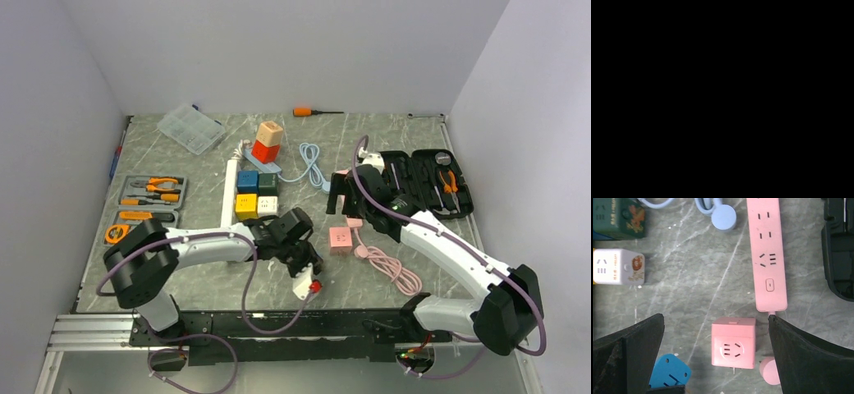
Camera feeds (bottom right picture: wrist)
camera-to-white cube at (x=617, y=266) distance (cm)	26.7
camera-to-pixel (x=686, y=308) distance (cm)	31.2
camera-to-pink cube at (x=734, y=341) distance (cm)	23.6
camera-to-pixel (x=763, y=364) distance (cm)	25.0
